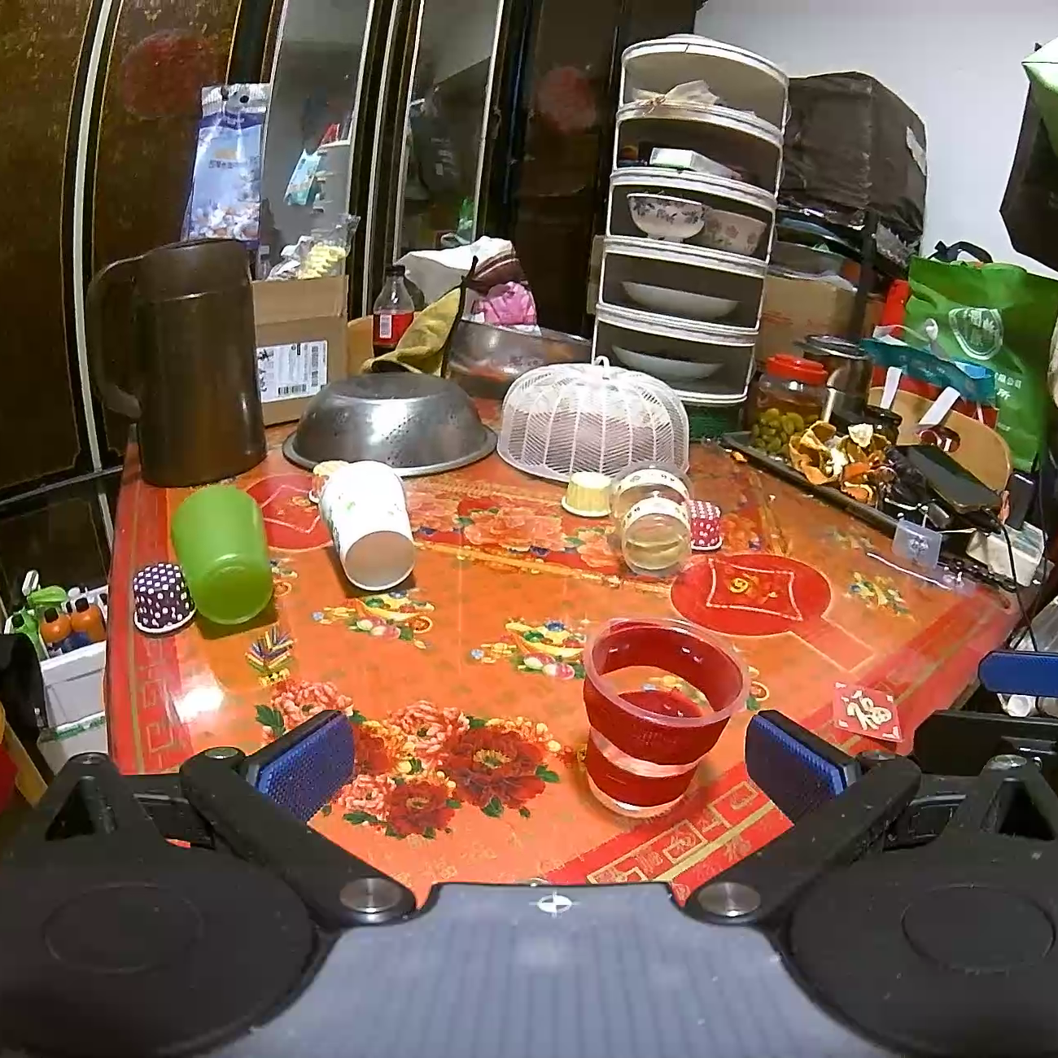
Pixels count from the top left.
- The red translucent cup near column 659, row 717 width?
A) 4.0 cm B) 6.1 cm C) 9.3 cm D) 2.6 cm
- B)
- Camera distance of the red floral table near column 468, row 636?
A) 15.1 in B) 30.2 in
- A)
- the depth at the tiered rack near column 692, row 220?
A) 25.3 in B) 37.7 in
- A)
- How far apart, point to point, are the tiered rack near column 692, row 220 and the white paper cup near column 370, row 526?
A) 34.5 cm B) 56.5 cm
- B)
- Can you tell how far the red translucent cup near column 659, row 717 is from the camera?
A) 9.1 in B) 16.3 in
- A)
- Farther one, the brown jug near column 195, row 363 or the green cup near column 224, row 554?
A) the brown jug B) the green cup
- A)
